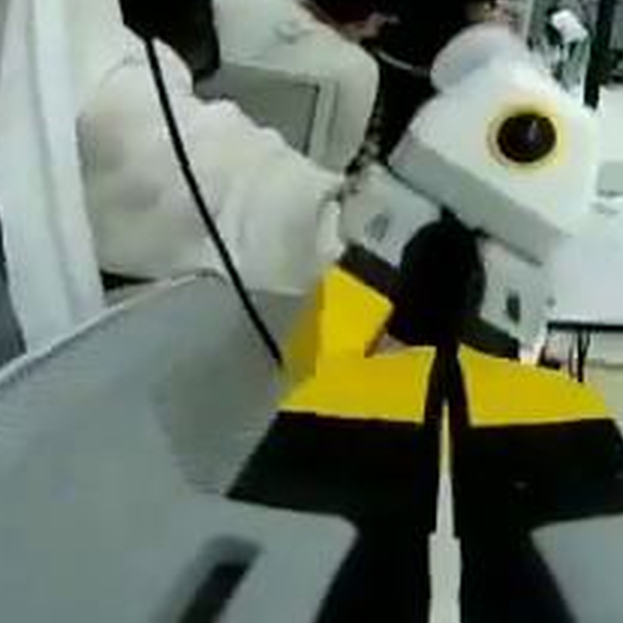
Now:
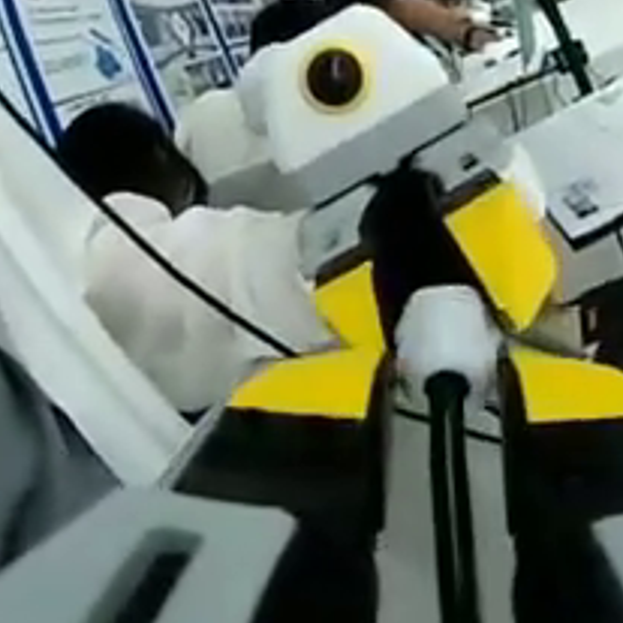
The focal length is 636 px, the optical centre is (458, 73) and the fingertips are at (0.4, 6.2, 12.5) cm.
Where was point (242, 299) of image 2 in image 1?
[230, 216]
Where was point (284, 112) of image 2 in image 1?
[450, 128]
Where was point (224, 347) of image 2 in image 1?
[184, 242]
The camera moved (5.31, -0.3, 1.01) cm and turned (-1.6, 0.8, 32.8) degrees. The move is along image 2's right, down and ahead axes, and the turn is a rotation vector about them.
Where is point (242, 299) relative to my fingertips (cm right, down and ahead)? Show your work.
Match in image 1: (230, 216)
Lens distortion: too large to triangulate
Depth ≈ 31.1 cm
Right of the camera ≈ -11.5 cm
Down from the camera ≈ 12.1 cm
From the fingertips = (right, down, depth) - fingertips = (-11.5, 12.1, 31.1) - (0.4, 6.2, 12.5) = (-11.9, 5.9, 18.6) cm
Between the fingers? no
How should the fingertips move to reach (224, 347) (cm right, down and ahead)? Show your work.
Match in image 1: (184, 242)
Lens distortion: too large to triangulate
Depth ≈ 29.2 cm
Right of the camera ≈ -12.1 cm
Down from the camera ≈ 14.2 cm
From the fingertips = (right, down, depth) - fingertips = (-12.1, 14.2, 29.2) - (0.4, 6.2, 12.5) = (-12.5, 8.0, 16.7) cm
Between the fingers? no
